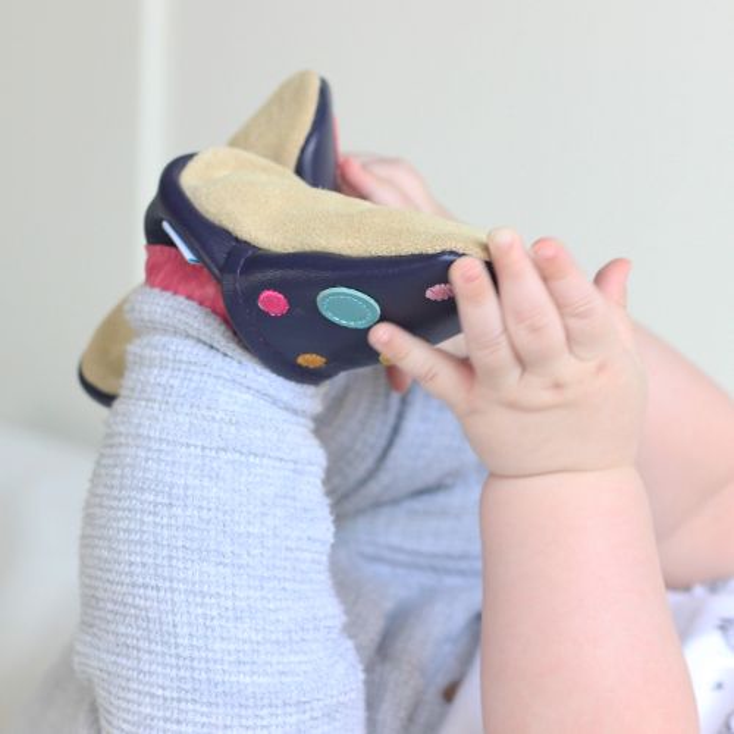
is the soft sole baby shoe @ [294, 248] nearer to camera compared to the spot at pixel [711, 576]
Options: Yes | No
Yes
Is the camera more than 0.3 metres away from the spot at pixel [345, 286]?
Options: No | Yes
Yes
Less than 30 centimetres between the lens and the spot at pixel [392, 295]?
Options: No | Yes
No
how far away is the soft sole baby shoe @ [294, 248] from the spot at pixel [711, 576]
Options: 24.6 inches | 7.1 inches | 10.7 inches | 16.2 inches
10.7 inches
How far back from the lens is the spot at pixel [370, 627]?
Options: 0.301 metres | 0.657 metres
0.657 metres
